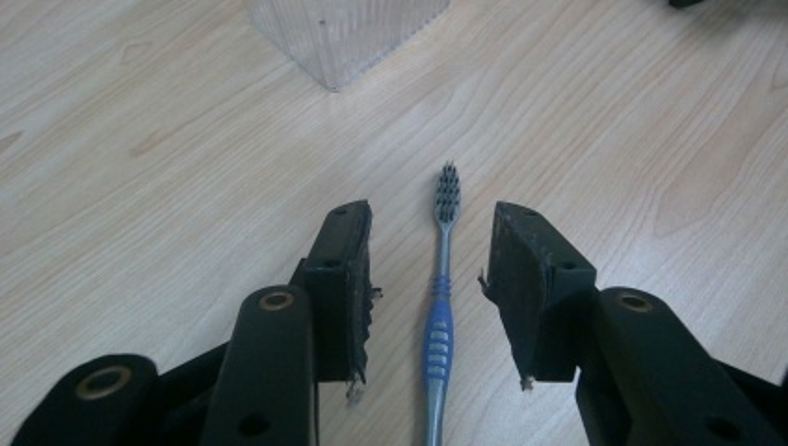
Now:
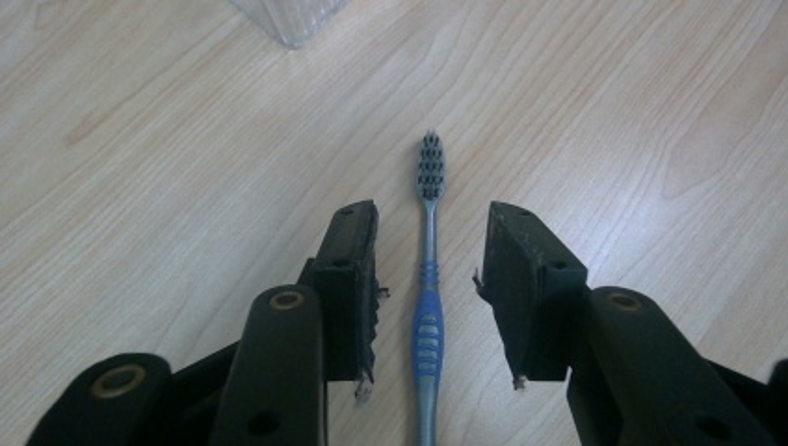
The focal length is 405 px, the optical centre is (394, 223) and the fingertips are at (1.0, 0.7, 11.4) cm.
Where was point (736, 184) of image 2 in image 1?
[721, 229]
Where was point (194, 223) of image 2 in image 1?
[232, 229]
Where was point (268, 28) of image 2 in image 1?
[315, 74]
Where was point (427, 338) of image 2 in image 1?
[437, 344]
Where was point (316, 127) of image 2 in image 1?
[348, 156]
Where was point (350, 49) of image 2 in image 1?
[382, 95]
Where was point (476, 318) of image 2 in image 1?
[485, 330]
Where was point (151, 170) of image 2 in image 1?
[201, 181]
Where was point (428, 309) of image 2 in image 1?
[439, 316]
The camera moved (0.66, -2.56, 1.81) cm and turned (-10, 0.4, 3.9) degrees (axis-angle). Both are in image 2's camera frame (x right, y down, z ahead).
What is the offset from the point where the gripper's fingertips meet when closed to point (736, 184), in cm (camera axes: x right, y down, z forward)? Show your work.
Same point in image 1: (721, 229)
Lens distortion: small
With the camera's turn undone = (721, 229) rotated by (10, -0.4, -3.9) degrees = (719, 135)
Shift in y = 135 - 184 = -49 px
Pixels from centre = 135 - 223 = -88 px
Depth = (focal length * move down - pixels from centre * move ahead) / shift = (405 * (-2.56) - (-88) * 1.81) / (-49) = (-1036.8 - (-159.28)) / (-49) = -877.52 / (-49) = 17.9 cm
Right of the camera ~ 15.3 cm
Down from the camera ~ -1.7 cm
From the fingertips = (right, down, depth) - fingertips = (15.3, -1.7, 17.9) - (1.0, 0.7, 11.4) = (14.3, -2.4, 6.5) cm
Between the fingers? no
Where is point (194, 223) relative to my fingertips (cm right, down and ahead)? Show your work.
Same point in image 1: (232, 229)
Lens distortion: small
With the camera's turn undone = (232, 229) rotated by (10, -0.4, -3.9) degrees = (225, 169)
Shift in y = 169 - 223 = -54 px
Pixels from centre = 169 - 223 = -54 px
Depth = (focal length * move down - pixels from centre * move ahead) / shift = (405 * (-2.56) - (-54) * 1.81) / (-54) = (-1036.8 - (-97.74)) / (-54) = -939.06 / (-54) = 17.4 cm
Right of the camera = (x - centre x) * depth / focal length = (194 - 394) * 17.4 / 405 = -8.6 cm
Down from the camera = (y - centre y) * depth / focal length = (223 - 223) * 17.4 / 405 = 0.0 cm
From the fingertips = (right, down, depth) - fingertips = (-8.6, 0.0, 17.4) - (1.0, 0.7, 11.4) = (-9.6, -0.7, 6.0) cm
Between the fingers? no
